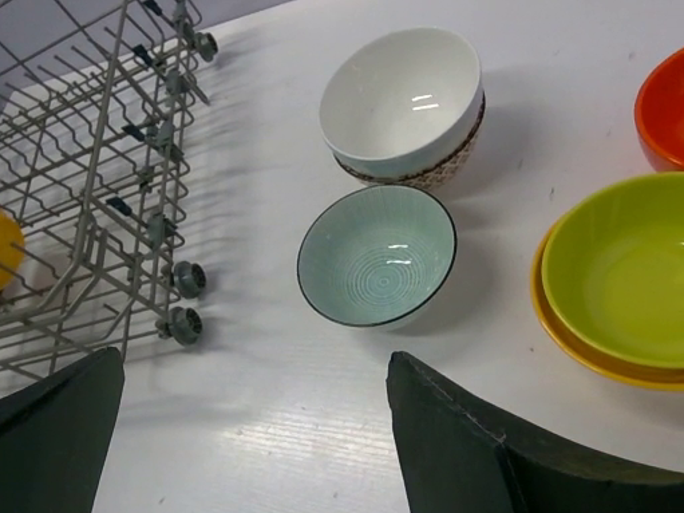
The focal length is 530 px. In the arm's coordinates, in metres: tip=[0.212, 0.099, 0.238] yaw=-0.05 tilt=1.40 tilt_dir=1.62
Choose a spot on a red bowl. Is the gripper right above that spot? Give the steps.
Red bowl: pixel (663, 98)
Where the gripper would land: (437, 484)
Gap right in the picture ≈ 0.178 m
Gap up in the picture ≈ 0.210 m
Picture right, in the arm's axes = (cos(yaw), sin(yaw)) = (cos(-0.05), sin(-0.05)) = (0.999, -0.050)
Picture up, in the arm's axes = (-sin(yaw), cos(yaw)) = (0.050, 0.999)
Move = gap right * picture right + gap up * picture up = 0.178 * (0.999, -0.050) + 0.210 * (0.050, 0.999) = (0.188, 0.201) m
Goal = tip + move = (0.212, 0.099) + (0.188, 0.201) = (0.400, 0.300) m
Length of the move = sqrt(0.188^2 + 0.201^2) = 0.275 m
Lined up (within 0.02 m)? 0.275 >= 0.02, so no
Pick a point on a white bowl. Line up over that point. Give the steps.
White bowl: pixel (400, 105)
Where the gripper would land: (437, 484)
Gap right in the picture ≈ 0.023 m (measured in the arm's xy plane; from this camera angle, the point appears left of the landing spot)
Gap up in the picture ≈ 0.269 m
Picture right, in the arm's axes = (cos(yaw), sin(yaw)) = (cos(-0.05), sin(-0.05)) = (0.999, -0.050)
Picture up, in the arm's axes = (-sin(yaw), cos(yaw)) = (0.050, 0.999)
Move = gap right * picture right + gap up * picture up = 0.023 * (0.999, -0.050) + 0.269 * (0.050, 0.999) = (0.036, 0.268) m
Goal = tip + move = (0.212, 0.099) + (0.036, 0.268) = (0.248, 0.367) m
Length of the move = sqrt(0.036^2 + 0.268^2) = 0.270 m
Lined up before the move (within 0.02 m)? 0.270 >= 0.02, so no
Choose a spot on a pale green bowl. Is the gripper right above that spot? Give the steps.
Pale green bowl: pixel (376, 253)
Where the gripper would land: (437, 484)
Gap right in the picture ≈ -0.015 m
Gap up in the picture ≈ 0.158 m
Picture right, in the arm's axes = (cos(yaw), sin(yaw)) = (cos(-0.05), sin(-0.05)) = (0.999, -0.050)
Picture up, in the arm's axes = (-sin(yaw), cos(yaw)) = (0.050, 0.999)
Move = gap right * picture right + gap up * picture up = -0.015 * (0.999, -0.050) + 0.158 * (0.050, 0.999) = (-0.007, 0.159) m
Goal = tip + move = (0.212, 0.099) + (-0.007, 0.159) = (0.205, 0.258) m
Length of the move = sqrt((-0.007)^2 + 0.159^2) = 0.159 m
Lined up (within 0.02 m)? 0.159 >= 0.02, so no
